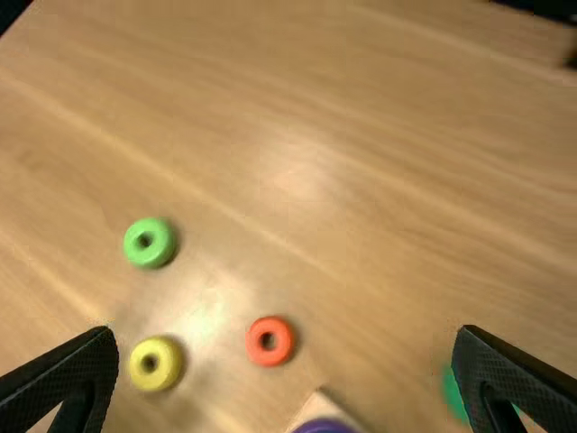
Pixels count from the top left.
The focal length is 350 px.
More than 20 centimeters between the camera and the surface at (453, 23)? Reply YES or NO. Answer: YES
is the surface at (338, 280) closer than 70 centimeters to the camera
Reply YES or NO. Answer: YES
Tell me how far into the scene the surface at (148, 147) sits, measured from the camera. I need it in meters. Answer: I'd say 0.400 meters.
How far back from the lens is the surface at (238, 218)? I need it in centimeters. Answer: 35.9 centimeters or so.
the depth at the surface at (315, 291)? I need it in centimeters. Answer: 32.7 centimeters.
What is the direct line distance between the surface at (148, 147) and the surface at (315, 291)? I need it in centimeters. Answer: About 24.9 centimeters.
